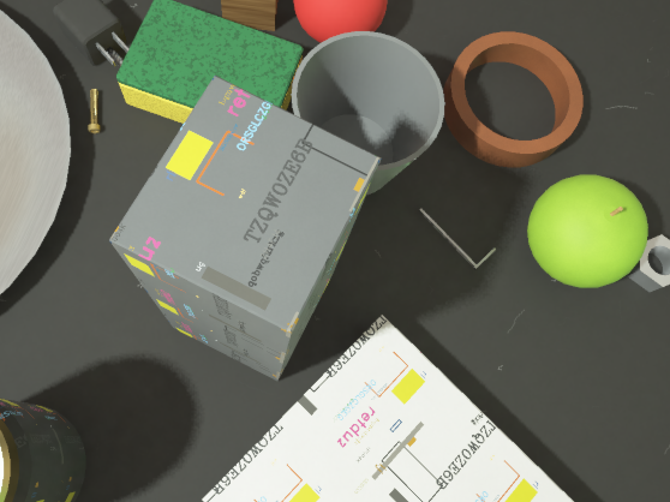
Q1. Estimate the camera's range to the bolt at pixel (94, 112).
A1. Approx. 45.2 centimeters

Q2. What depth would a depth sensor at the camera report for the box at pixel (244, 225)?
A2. Approx. 24.9 centimeters

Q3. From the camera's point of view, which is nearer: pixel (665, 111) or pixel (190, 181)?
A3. Pixel (190, 181)

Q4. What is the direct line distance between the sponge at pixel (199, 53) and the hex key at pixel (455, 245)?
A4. Approx. 21.1 centimeters

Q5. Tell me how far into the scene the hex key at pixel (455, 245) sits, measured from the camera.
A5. Approx. 45.7 centimeters

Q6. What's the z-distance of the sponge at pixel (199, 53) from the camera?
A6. Approx. 44.0 centimeters

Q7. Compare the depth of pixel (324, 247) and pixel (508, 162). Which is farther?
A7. Pixel (508, 162)

